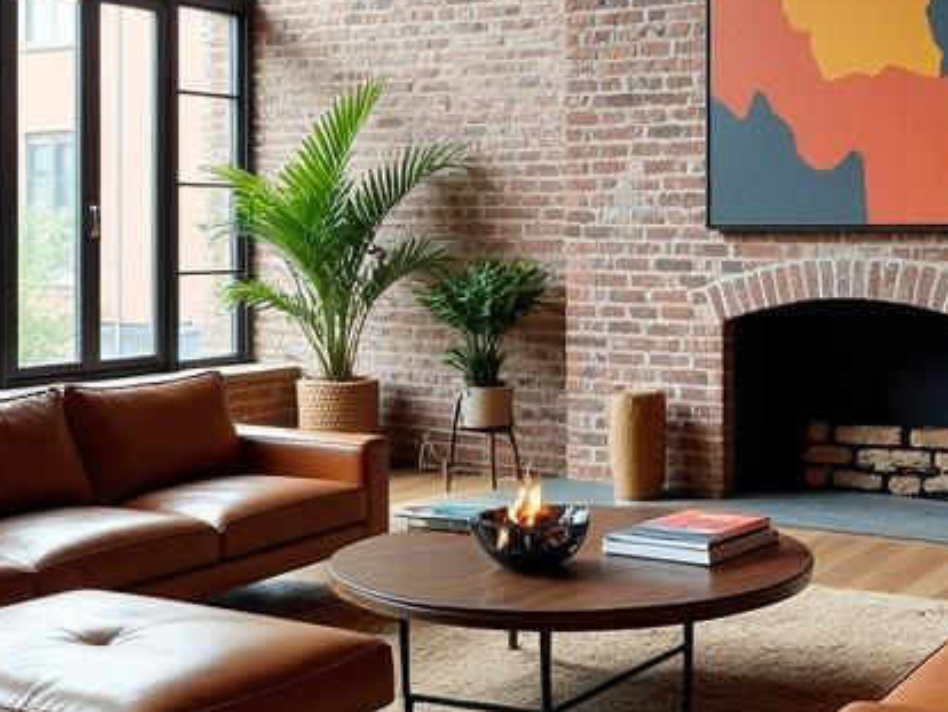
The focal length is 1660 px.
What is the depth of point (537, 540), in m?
3.646
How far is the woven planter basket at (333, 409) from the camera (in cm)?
743.4
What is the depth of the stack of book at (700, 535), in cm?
384.4
